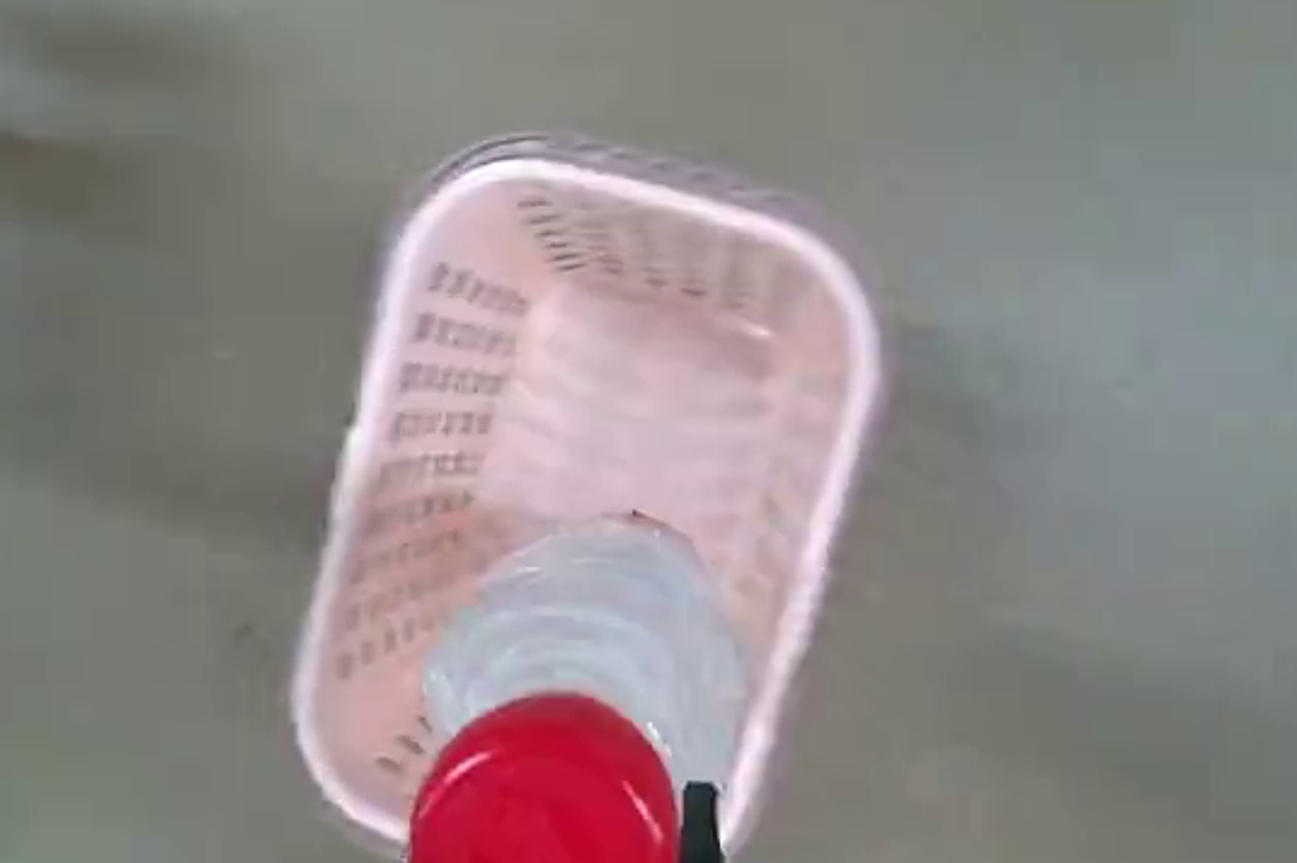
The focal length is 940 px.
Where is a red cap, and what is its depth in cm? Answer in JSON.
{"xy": [544, 815], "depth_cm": 10.6}
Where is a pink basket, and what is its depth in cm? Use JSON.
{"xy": [614, 333], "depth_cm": 52.6}
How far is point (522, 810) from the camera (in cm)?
10.6
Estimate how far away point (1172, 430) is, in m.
0.504
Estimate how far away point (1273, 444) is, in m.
0.499
